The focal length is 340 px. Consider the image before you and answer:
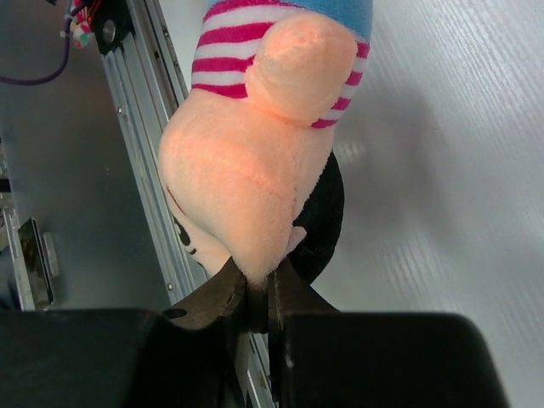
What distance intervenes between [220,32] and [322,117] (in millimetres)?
52

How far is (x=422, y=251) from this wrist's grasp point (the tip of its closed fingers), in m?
0.14

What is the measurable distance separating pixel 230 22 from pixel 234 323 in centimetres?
11.2

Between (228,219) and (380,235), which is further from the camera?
(380,235)

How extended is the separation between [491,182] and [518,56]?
0.250ft

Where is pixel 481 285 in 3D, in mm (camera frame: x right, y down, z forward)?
(135, 51, 216)

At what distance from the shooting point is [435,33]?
0.23 metres

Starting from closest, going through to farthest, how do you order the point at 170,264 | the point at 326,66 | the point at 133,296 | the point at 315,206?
the point at 326,66, the point at 315,206, the point at 170,264, the point at 133,296

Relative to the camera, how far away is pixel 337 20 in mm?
121

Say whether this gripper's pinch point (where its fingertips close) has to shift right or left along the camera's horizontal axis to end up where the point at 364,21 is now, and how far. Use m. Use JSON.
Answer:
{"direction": "right", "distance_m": 0.040}

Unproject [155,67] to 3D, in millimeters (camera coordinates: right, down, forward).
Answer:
(-142, -168, 404)

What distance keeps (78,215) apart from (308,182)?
0.52 meters

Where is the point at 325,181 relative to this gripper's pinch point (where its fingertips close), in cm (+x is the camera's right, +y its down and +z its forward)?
(2.9, -3.1, 0.4)

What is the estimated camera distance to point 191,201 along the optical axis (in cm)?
12.7

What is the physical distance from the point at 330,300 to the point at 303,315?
25.9 cm

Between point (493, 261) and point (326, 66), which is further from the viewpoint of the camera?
point (493, 261)

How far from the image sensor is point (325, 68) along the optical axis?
11.5cm

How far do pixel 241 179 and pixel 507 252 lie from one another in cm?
18.6

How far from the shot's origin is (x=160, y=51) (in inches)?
15.68

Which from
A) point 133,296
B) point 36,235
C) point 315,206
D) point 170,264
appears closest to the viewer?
point 315,206

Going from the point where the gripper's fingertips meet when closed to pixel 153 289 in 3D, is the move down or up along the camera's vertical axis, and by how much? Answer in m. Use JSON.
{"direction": "down", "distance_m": 0.086}

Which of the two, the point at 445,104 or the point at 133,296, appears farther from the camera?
the point at 133,296

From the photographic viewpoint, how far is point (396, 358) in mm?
31

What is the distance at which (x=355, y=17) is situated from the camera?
12.4 centimetres

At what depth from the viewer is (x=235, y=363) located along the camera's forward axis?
6.4 cm

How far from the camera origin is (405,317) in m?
0.03

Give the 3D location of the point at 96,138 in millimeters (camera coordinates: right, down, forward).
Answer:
(-257, -99, 485)
